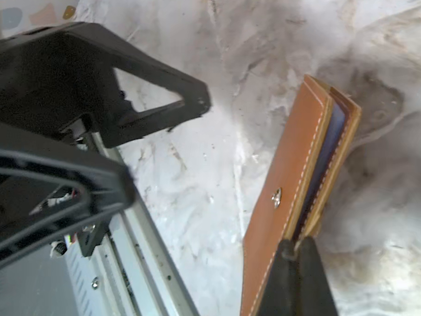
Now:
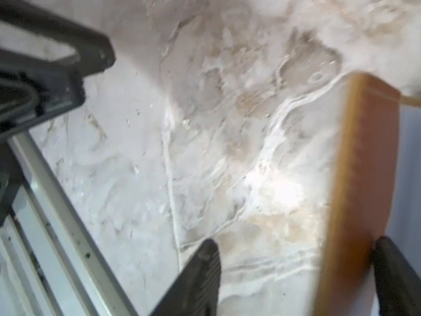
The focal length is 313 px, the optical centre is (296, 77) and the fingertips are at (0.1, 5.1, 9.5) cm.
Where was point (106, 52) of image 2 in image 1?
[204, 99]
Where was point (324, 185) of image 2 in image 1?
[390, 226]
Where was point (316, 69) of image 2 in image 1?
[378, 108]
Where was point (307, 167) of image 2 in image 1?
[372, 206]
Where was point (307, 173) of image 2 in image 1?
[372, 212]
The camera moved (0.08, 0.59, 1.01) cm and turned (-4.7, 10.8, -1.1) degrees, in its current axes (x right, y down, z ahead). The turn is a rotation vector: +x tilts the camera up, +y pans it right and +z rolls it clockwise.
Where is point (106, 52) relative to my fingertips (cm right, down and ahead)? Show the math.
In image 1: (204, 99)
Lens distortion: small, but non-square pixels can throw off triangulation
Depth: about 14.0 cm
Right of the camera: about -8.6 cm
Down from the camera: about -1.0 cm
From the fingertips = (right, down, depth) - fingertips = (-8.6, -1.0, 14.0) - (0.1, 5.1, 9.5) = (-8.7, -6.1, 4.5) cm
Between the fingers? no
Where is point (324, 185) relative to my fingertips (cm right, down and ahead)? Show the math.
In image 1: (390, 226)
Lens distortion: small
Without the rotation = (390, 226) rotated by (4.7, -10.8, 1.1) degrees = (324, 192)
Shift in y = 192 - 185 = 7 px, too small to triangulate
Depth: about 15.1 cm
Right of the camera: about 1.3 cm
Down from the camera: about 4.9 cm
From the fingertips = (right, down, depth) - fingertips = (1.3, 4.9, 15.1) - (0.1, 5.1, 9.5) = (1.2, -0.2, 5.6) cm
Between the fingers? no
